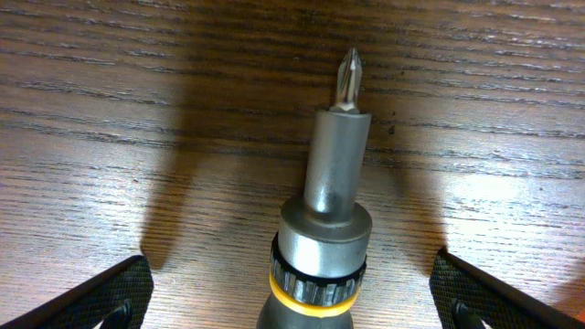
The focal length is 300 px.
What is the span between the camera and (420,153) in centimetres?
7.8

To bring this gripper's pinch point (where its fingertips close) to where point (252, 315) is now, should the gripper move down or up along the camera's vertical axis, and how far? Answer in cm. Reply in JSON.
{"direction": "down", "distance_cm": 2.4}

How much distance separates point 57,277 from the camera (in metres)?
0.105

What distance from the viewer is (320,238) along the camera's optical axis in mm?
64

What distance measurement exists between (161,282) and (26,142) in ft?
0.197

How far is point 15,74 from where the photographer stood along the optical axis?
7.0 cm

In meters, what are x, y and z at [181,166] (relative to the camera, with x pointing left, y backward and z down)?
(0.031, -0.081, 0.000)

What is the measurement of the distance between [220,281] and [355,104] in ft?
0.256

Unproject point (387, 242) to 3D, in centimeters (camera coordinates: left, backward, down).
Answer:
(-2.9, -9.3, 2.4)

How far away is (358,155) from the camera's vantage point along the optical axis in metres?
0.063

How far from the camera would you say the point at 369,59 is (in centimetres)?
6.6

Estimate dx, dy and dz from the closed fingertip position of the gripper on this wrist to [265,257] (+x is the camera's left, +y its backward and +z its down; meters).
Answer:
(0.008, -0.002, -0.004)

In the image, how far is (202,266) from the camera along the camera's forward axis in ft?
0.329

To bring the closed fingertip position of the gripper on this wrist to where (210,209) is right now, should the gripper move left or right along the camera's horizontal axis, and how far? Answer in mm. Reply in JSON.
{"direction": "left", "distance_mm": 24}

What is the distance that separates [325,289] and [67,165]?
7.8 cm

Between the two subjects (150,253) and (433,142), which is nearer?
(433,142)

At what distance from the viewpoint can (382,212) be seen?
0.286ft

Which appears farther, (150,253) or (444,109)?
(150,253)

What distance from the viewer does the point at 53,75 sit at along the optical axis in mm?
70

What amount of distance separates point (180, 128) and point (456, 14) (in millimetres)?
69

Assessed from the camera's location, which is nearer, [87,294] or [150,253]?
[87,294]

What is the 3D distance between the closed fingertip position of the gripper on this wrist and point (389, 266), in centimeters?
3.3

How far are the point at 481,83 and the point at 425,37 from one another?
1.8 cm

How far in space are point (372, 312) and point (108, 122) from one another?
4.21 inches

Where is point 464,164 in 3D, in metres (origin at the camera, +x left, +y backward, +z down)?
(-0.045, -0.078, 0.000)
